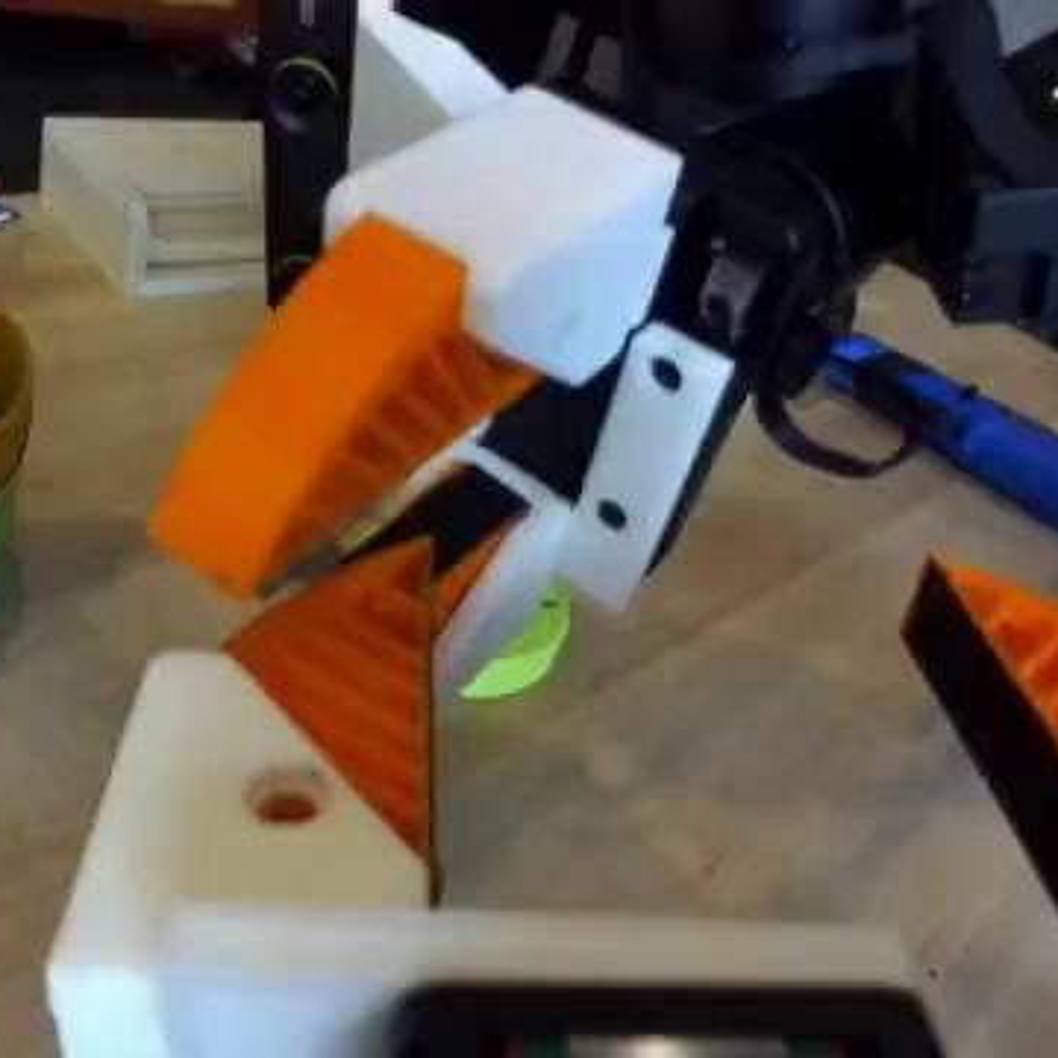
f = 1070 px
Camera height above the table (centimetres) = 27.5
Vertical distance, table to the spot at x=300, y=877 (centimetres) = 20.8
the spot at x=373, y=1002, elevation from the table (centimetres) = 21.1
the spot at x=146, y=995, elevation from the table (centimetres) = 20.5
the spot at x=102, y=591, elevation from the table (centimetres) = 0.0
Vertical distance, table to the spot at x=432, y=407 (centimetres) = 19.8
